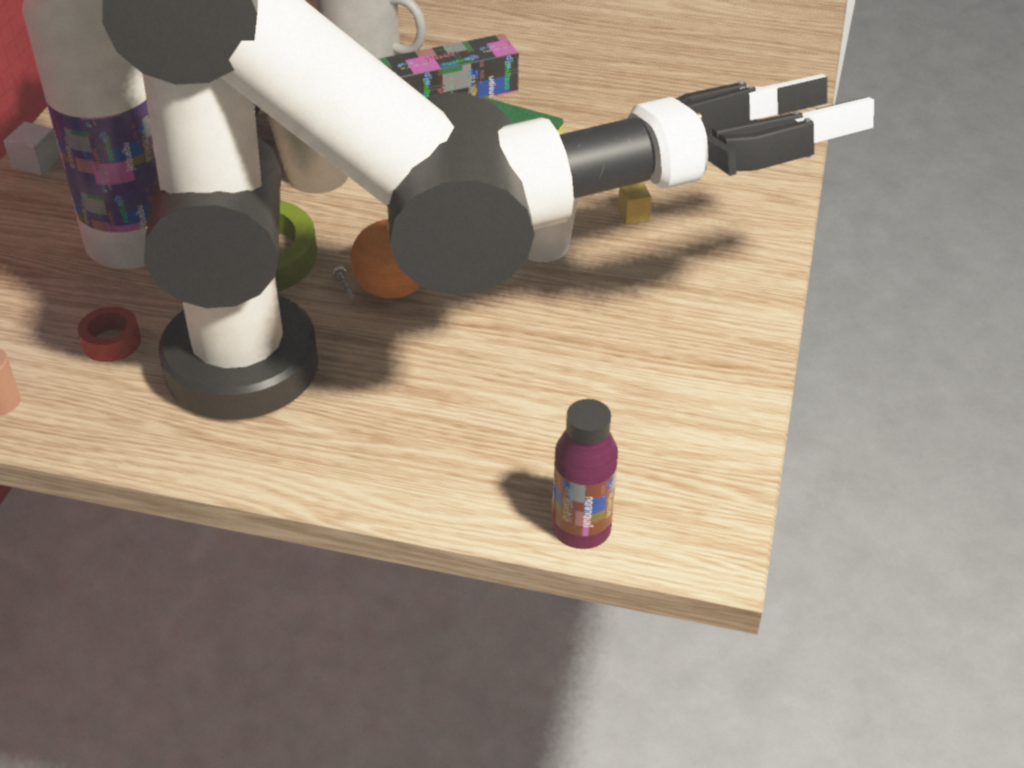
Give me the range from the camera to the block @ column 634, row 203. No need to be exact. Don't use digits.
one hundred twenty-five centimetres
Can you tell if the point at column 68, row 54 is closer to the camera than the cube @ column 32, row 148?
yes
Give me the direct distance from the bottle @ column 584, row 476 to the block @ column 634, row 203. No need to be exact. Don't use digits.
thirty-nine centimetres
